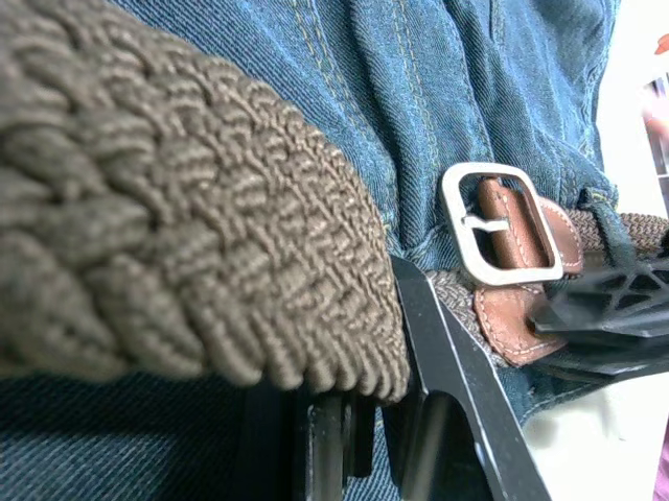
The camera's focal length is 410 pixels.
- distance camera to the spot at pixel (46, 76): 40 mm
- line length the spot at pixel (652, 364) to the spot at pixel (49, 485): 162 mm
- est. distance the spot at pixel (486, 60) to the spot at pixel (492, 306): 112 mm
